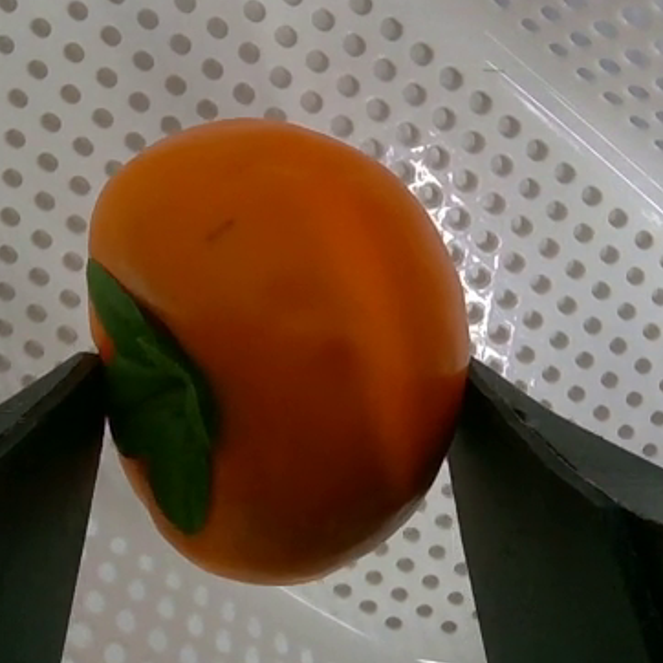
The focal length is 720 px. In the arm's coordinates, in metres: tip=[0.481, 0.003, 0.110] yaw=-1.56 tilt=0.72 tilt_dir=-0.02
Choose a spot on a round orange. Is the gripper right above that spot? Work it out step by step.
Round orange: pixel (293, 319)
Where the gripper would land: (275, 367)
Error right in the image ≈ 0.003 m
Error up in the image ≈ 0.017 m
Image right, in the arm's axes = (cos(yaw), sin(yaw)) = (cos(-1.56), sin(-1.56)) = (0.011, -1.000)
Image up, in the arm's axes = (-sin(yaw), cos(yaw)) = (1.000, 0.011)
Move = error right · image right + error up · image up = 0.003 · (0.011, -1.000) + 0.017 · (1.000, 0.011) = (0.017, -0.003) m
Target = tip + move = (0.481, 0.003) + (0.017, -0.003) = (0.498, 0.000) m
Distance to move = √(0.017² + (-0.003)²) = 0.017 m
Lined up (within 0.02 m)? 0.017 < 0.02, so yes
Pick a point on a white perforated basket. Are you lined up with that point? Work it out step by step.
White perforated basket: pixel (586, 173)
Where the gripper would land: (275, 367)
Error right in the image ≈ 0.100 m
Error up in the image ≈ 0.039 m
Image right, in the arm's axes = (cos(yaw), sin(yaw)) = (cos(-1.56), sin(-1.56)) = (0.011, -1.000)
Image up, in the arm's axes = (-sin(yaw), cos(yaw)) = (1.000, 0.011)
Move = error right · image right + error up · image up = 0.100 · (0.011, -1.000) + 0.039 · (1.000, 0.011) = (0.040, -0.100) m
Target = tip + move = (0.481, 0.003) + (0.040, -0.100) = (0.521, -0.097) m
Distance to move = √(0.040² + (-0.100)²) = 0.108 m
Lined up (within 0.02 m)? 0.108 ≥ 0.02, so no
